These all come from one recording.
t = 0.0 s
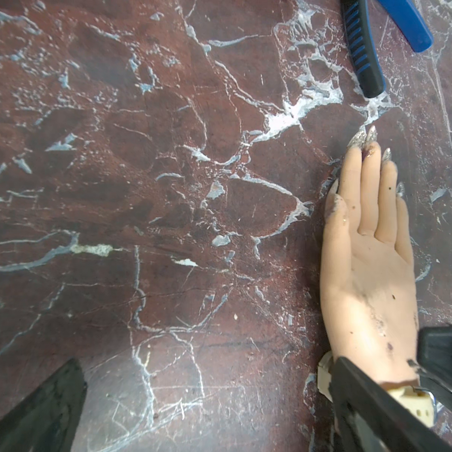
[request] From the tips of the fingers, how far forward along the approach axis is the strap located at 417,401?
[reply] 2.9 cm.
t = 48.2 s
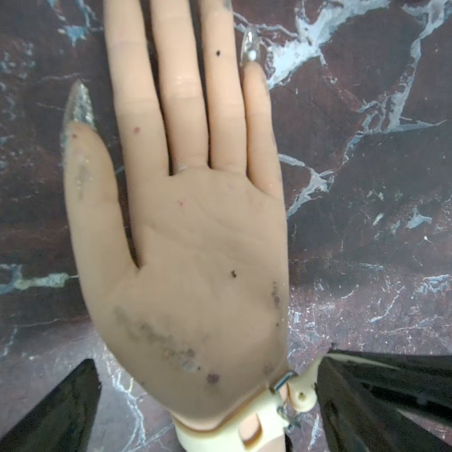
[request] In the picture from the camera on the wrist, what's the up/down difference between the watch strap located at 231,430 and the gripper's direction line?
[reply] 2.1 cm down.
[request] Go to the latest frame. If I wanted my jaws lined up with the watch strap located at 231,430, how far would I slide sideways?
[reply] 1.0 cm to the right.
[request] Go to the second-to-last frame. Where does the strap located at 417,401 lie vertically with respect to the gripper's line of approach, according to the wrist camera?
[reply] 7.0 cm down.
